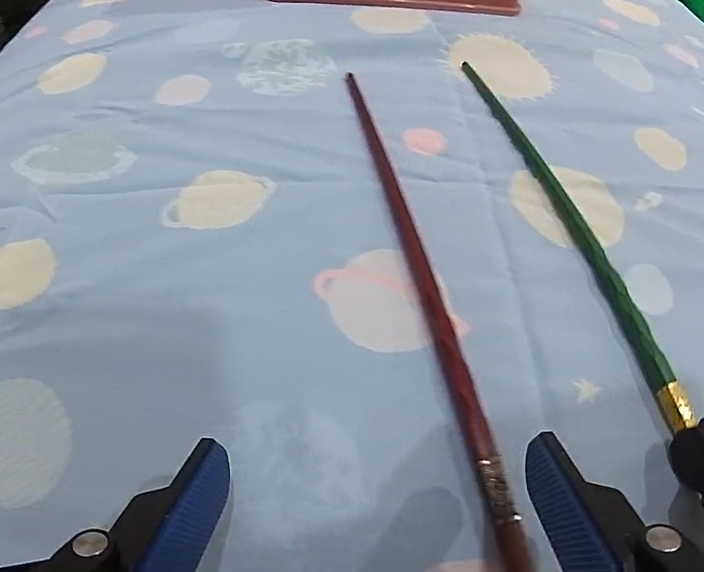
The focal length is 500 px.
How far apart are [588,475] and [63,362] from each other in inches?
7.01

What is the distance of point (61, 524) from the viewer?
0.12m

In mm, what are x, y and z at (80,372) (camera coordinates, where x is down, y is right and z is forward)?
(28, -92, 149)

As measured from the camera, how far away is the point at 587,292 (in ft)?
0.58

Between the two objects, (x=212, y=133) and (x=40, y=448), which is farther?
(x=212, y=133)

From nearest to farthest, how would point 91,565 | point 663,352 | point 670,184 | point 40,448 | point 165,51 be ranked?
point 91,565 < point 40,448 < point 663,352 < point 670,184 < point 165,51

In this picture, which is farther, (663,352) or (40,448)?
(663,352)

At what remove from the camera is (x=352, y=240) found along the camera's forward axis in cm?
18.5

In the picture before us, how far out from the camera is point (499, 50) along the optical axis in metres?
0.27

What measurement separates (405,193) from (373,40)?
0.13m

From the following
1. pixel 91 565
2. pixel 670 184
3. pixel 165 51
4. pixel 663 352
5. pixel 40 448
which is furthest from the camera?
pixel 165 51

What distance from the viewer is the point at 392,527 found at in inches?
5.04

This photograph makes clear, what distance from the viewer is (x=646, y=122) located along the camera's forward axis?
0.24m

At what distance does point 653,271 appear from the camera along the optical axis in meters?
0.18

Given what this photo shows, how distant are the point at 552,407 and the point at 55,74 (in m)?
0.32

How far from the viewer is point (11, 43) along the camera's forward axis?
293 mm

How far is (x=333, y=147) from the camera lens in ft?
0.70

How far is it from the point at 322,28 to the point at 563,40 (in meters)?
0.16

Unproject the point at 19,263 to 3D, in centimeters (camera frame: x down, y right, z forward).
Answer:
(-1.1, -13.8, 17.3)

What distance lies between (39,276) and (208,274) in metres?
0.07

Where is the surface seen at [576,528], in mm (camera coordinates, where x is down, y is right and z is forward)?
(47, 44, 82)

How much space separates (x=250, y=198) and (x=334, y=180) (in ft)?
0.12

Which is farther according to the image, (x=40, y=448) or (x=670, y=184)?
(x=670, y=184)
